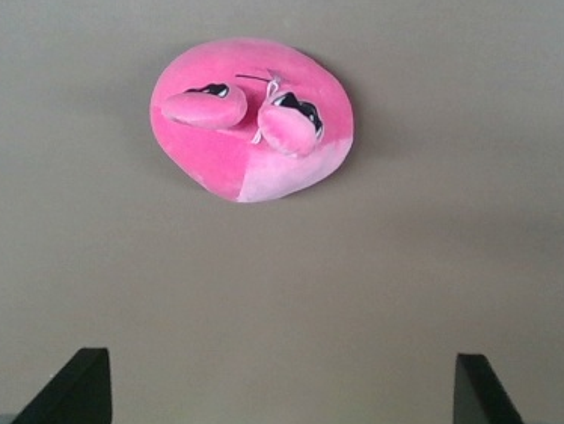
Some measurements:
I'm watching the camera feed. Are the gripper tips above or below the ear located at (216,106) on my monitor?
Below
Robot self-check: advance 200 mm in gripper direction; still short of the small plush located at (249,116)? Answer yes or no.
Yes
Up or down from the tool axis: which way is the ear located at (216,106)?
up
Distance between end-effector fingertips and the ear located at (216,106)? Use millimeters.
284
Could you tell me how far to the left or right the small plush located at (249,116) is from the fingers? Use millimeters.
left: 45
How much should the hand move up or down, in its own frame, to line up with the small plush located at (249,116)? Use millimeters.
up: 77
